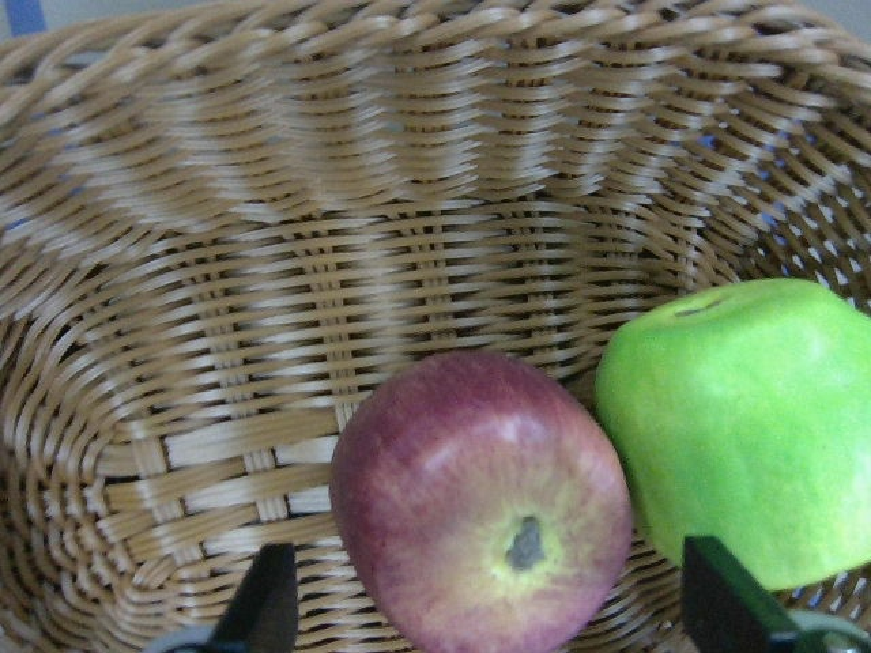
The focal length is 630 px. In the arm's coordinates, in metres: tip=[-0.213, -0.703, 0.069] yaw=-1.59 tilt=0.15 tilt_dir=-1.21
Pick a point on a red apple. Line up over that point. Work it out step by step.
Red apple: pixel (479, 493)
Where the gripper would land: (484, 554)
Gap right in the picture ≈ -0.004 m
Gap up in the picture ≈ 0.022 m
Picture right, in the arm's axes = (cos(yaw), sin(yaw)) = (cos(-1.59), sin(-1.59)) = (-0.019, -1.000)
Picture up, in the arm's axes = (-sin(yaw), cos(yaw)) = (1.000, -0.019)
Move = gap right × picture right + gap up × picture up = -0.004 × (-0.019, -1.000) + 0.022 × (1.000, -0.019) = (0.022, 0.004) m
Target = tip + move = (-0.213, -0.703) + (0.022, 0.004) = (-0.191, -0.699) m
Length of the move = √(0.022² + 0.004²) = 0.022 m
Lined up already (within 0.02 m)? 0.022 ≥ 0.02, so no
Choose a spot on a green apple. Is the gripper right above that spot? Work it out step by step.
Green apple: pixel (732, 391)
Where the gripper would land: (484, 554)
Gap right in the picture ≈ 0.061 m
Gap up in the picture ≈ 0.041 m
Picture right, in the arm's axes = (cos(yaw), sin(yaw)) = (cos(-1.59), sin(-1.59)) = (-0.019, -1.000)
Picture up, in the arm's axes = (-sin(yaw), cos(yaw)) = (1.000, -0.019)
Move = gap right × picture right + gap up × picture up = 0.061 × (-0.019, -1.000) + 0.041 × (1.000, -0.019) = (0.040, -0.062) m
Target = tip + move = (-0.213, -0.703) + (0.040, -0.062) = (-0.173, -0.765) m
Length of the move = √(0.040² + (-0.062)²) = 0.074 m
Lined up (within 0.02 m)? 0.074 ≥ 0.02, so no
